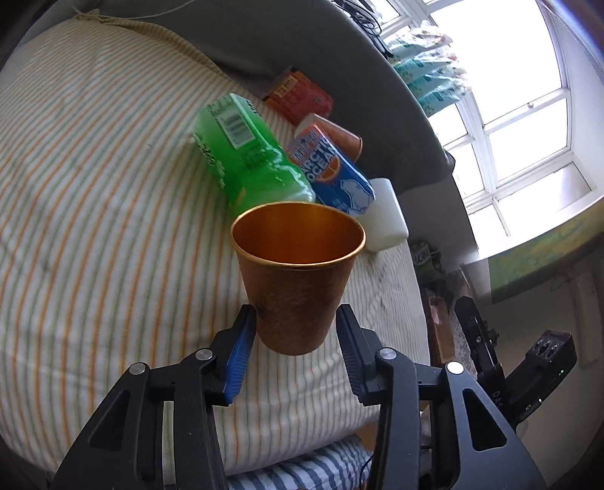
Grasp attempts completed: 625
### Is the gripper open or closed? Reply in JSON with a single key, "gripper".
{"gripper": "open"}

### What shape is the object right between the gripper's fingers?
It is a tapered cylinder, wider at its round open rim than at its base.

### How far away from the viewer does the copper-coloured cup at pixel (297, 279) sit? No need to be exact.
around 89mm

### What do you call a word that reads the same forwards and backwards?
A word that reads the same in both directions is called a palindrome.

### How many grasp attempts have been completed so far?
So far, 625 grasp attempts have been completed.

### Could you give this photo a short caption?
Robot gripper reaching for a copper-coloured cup

